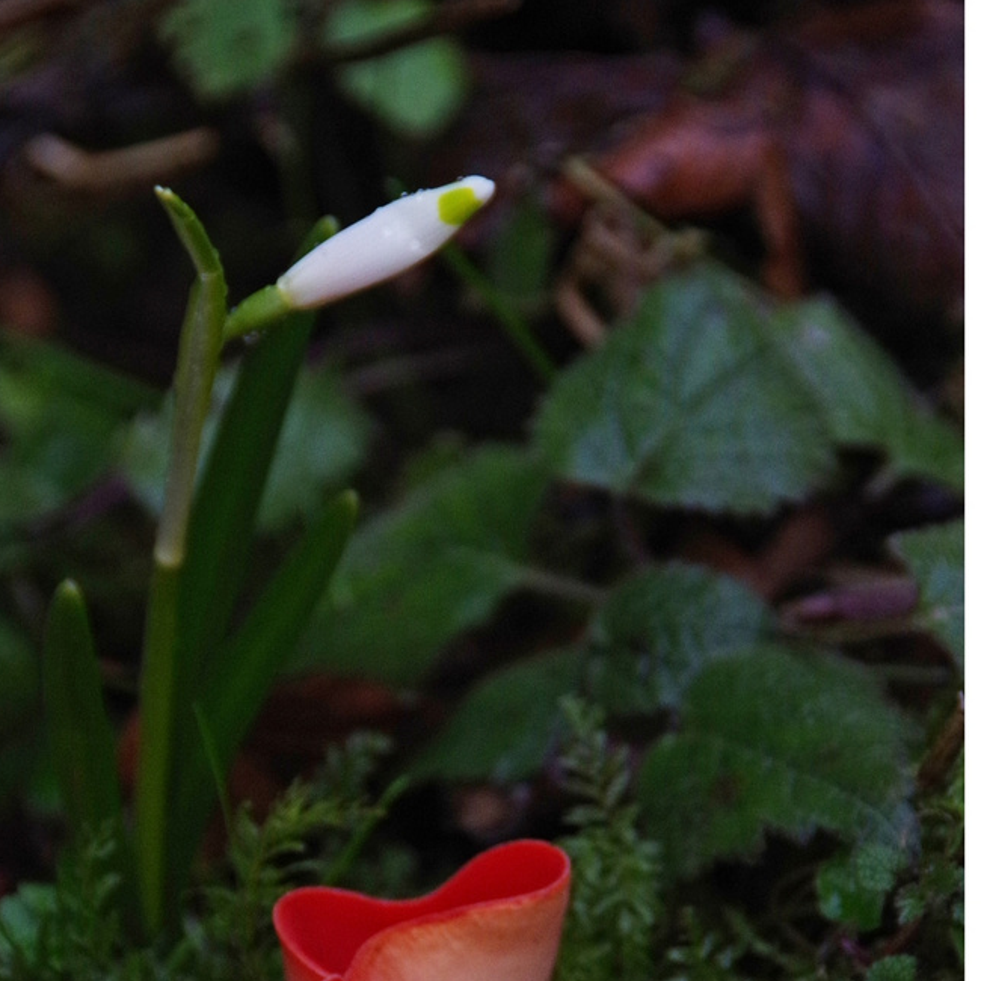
From the camera, how far is the narrow green leaf at (236, 485) (inches)? Roughly is fine.
Answer:
Depth: 9 inches.
How long would the snowdrop stem at (175, 547) be if I held it up to a ruler (inches)? Roughly is fine.
Answer:
Approximately 3 inches.
